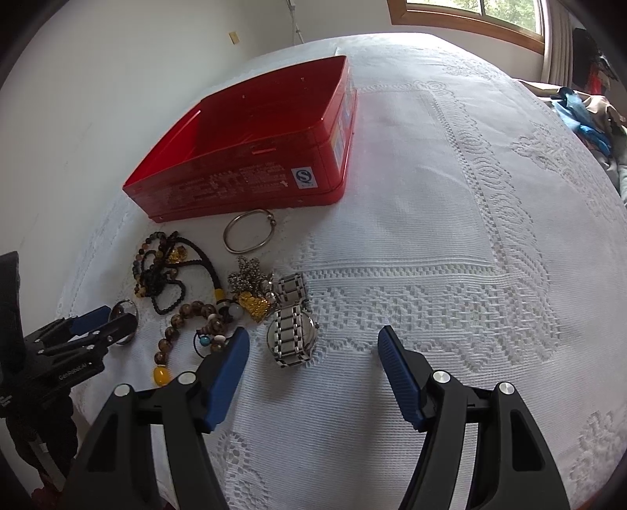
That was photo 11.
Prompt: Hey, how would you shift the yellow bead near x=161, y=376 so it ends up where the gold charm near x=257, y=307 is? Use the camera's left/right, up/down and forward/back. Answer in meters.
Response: 0.077 right, 0.055 up, 0.011 forward

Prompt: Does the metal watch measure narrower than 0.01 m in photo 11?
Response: no

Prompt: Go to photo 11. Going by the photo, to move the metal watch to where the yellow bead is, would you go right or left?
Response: left

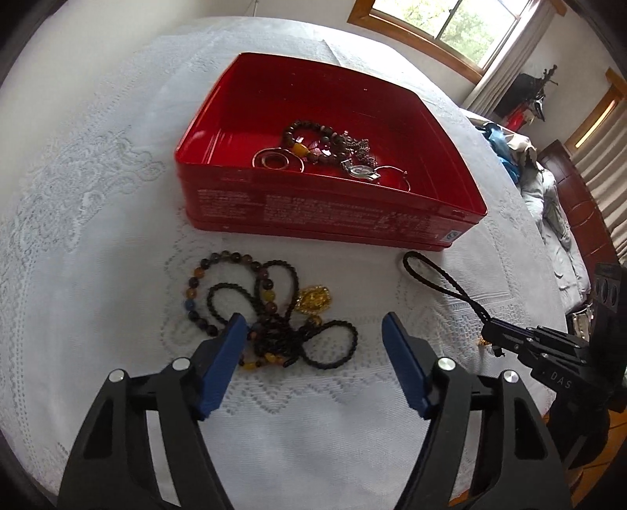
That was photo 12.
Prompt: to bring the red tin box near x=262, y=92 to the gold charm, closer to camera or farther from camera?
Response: closer

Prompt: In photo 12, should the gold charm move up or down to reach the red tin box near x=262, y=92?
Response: up

